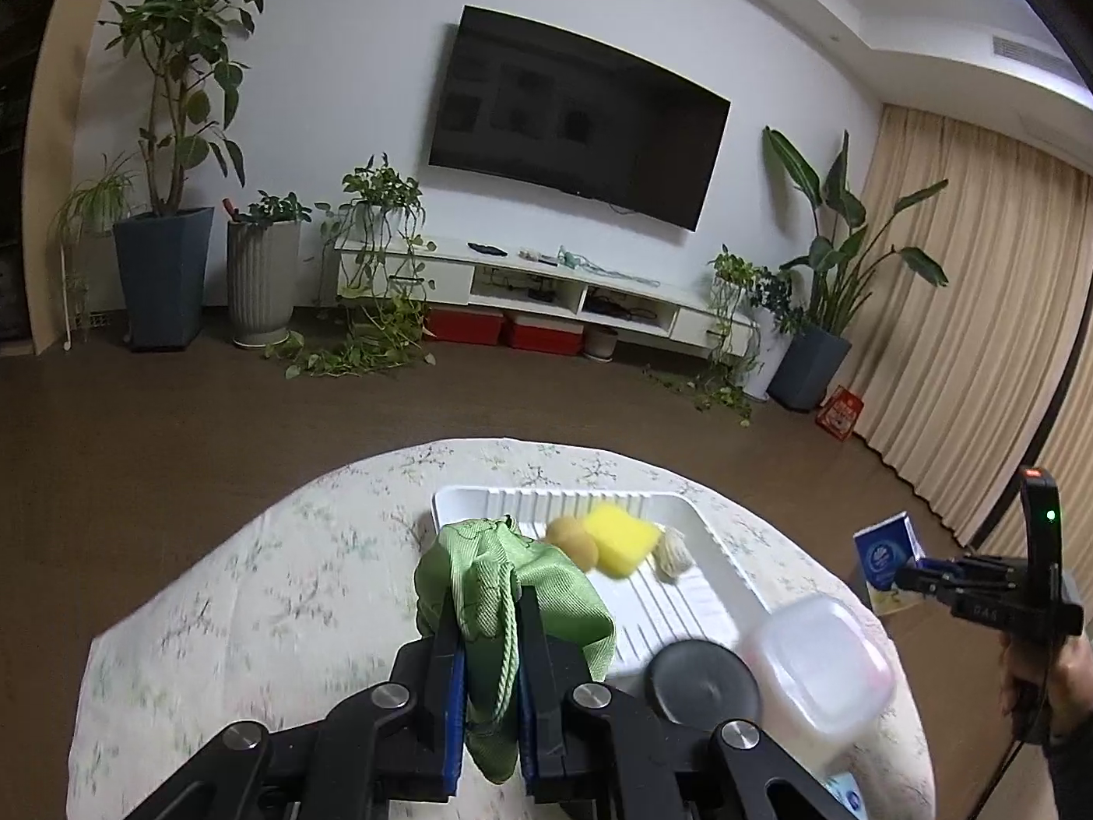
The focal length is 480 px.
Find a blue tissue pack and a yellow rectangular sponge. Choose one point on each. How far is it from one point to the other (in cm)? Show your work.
Blue tissue pack: pixel (887, 546), depth ≈ 28.3 cm
Yellow rectangular sponge: pixel (627, 539), depth ≈ 40.9 cm
Offset across the image ≈ 19.6 cm
Depth offset = 40.9 - 28.3 = 12.6 cm
Distance = √(offset across the image² + depth offset²) = √(19.6² + 12.6²) = 23.3 cm
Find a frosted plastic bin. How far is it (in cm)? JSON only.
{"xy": [826, 683], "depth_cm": 19.0}
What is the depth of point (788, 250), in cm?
217.8
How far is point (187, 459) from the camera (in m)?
1.101
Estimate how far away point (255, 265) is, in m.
1.425
